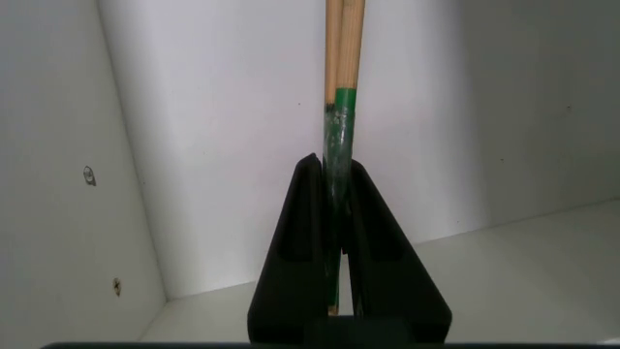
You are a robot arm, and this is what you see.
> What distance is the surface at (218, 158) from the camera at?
Roughly 9.0 inches from the viewpoint.
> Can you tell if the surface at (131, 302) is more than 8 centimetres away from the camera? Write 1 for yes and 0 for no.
1
